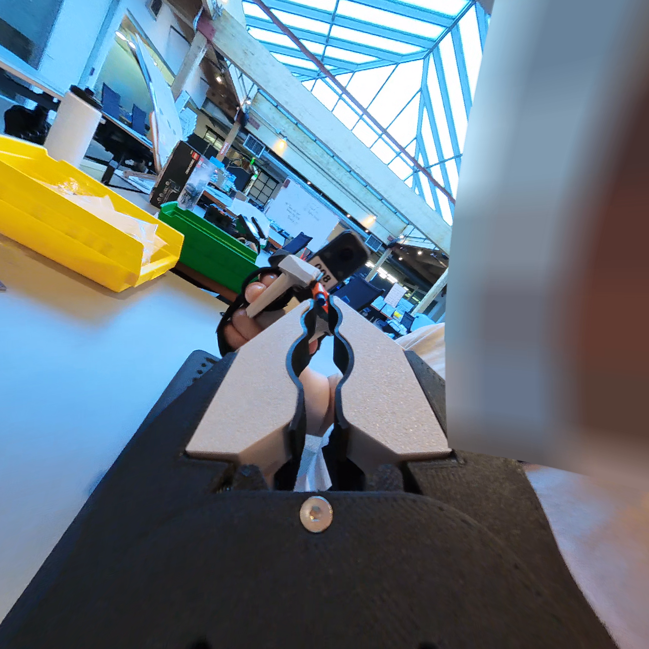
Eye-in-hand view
### Along the viewing direction, how far away is the surface at (x=395, y=406)? Reply in plain English.
The z-distance from the camera to the surface at (x=395, y=406) is 7.5 cm.

### farther from camera: the surface at (x=602, y=515) or the surface at (x=207, y=247)? Reply in plain English.
Given the surface at (x=602, y=515) and the surface at (x=207, y=247), the farther one from the lens is the surface at (x=207, y=247).

### Is the surface at (x=389, y=411) at less than 4.4 cm from the camera? (yes/no)
No.

### The surface at (x=38, y=535) or the surface at (x=4, y=622), which one's closer? Reply in plain English.
Comparing how far the surface at (x=4, y=622) and the surface at (x=38, y=535) are from the camera, the nearer is the surface at (x=4, y=622).

